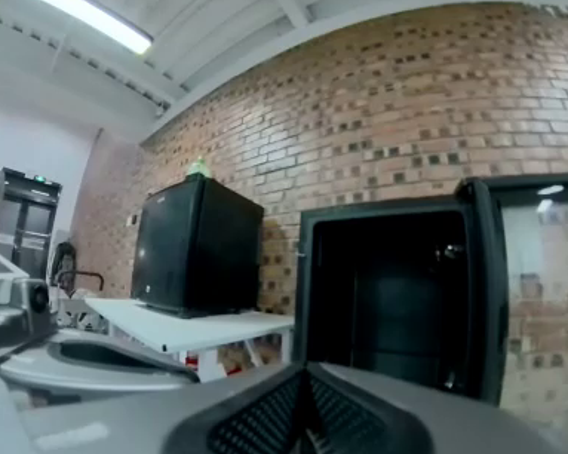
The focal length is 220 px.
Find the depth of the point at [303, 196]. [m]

1.016 meters

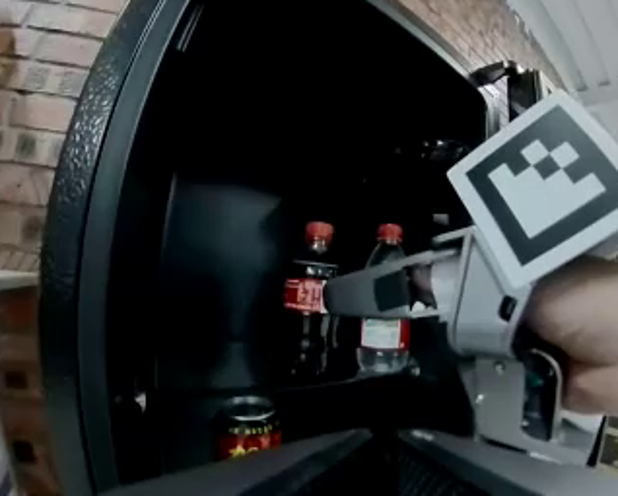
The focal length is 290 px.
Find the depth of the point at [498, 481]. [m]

0.046 meters

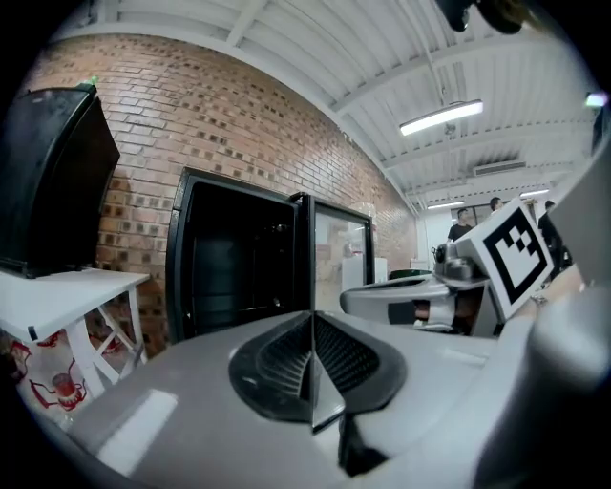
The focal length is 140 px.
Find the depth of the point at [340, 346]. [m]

0.079 meters

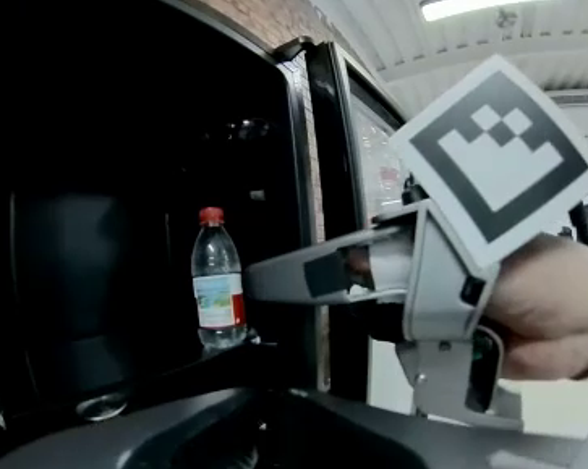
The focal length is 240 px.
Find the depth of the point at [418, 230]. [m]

0.093 meters

